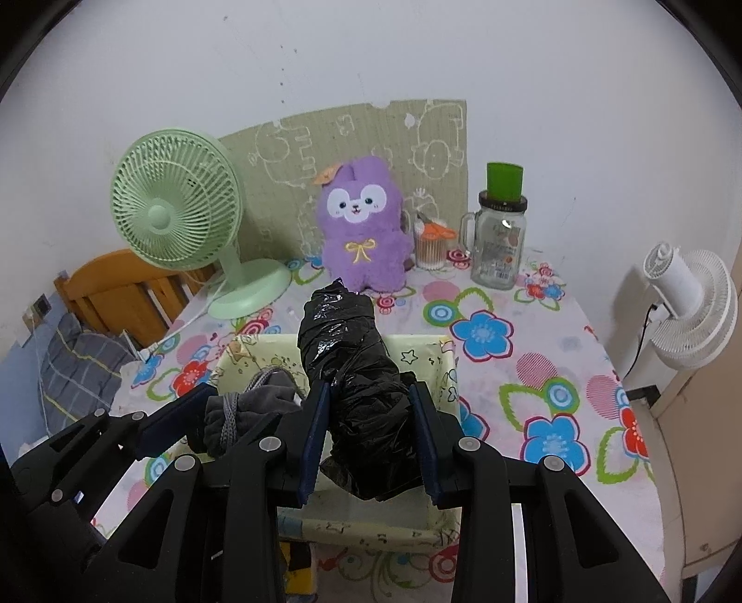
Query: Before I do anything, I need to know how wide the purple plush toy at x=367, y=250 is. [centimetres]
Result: Close to 12.0 cm.
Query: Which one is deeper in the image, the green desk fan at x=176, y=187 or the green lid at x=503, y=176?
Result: Farther: the green lid
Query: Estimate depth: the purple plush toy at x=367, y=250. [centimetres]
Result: I'd say 40.5 cm.
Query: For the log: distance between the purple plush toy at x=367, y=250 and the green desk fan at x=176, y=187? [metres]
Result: My estimate is 0.279 m.
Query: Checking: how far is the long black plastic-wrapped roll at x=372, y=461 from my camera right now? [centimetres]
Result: Estimated at 10.1 cm.
